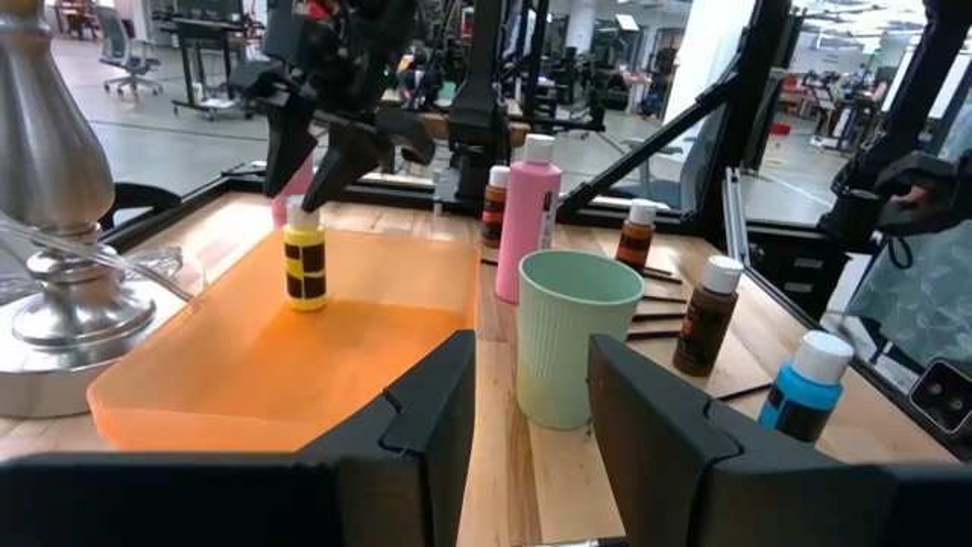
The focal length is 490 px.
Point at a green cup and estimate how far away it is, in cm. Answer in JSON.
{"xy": [579, 304], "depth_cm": 30.4}
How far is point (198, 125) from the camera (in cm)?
390.7
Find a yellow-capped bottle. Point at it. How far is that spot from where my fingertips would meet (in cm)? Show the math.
Where the fingertips would meet: at (534, 364), depth ~ 11.0 cm
Yellow-capped bottle: at (301, 228), depth ~ 44.2 cm
Forward = object depth - fingertip depth = 44.2 - 11.0 = 33.2 cm
Right of the fingertips ~ -17.9 cm
Down from the fingertips ~ -6.3 cm
Total distance = sqrt(forward**2 + right**2 + down**2) = sqrt(33.2**2 + (-17.9)**2 + (-6.3)**2) = 38.2 cm
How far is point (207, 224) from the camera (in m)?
0.676
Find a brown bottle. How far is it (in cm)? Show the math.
Location: (714, 297)
Edges: (688, 309), (727, 322)
Apparent size = sqrt((727 - 688)**2 + (322 - 309)**2) = 41 px
True size ~ 3.7 cm
Distance = focal length * true size / apparent size = 490 * 3.7 / 41 = 44.2 cm
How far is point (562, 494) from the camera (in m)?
0.321
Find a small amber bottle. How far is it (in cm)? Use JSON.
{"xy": [640, 225], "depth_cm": 54.8}
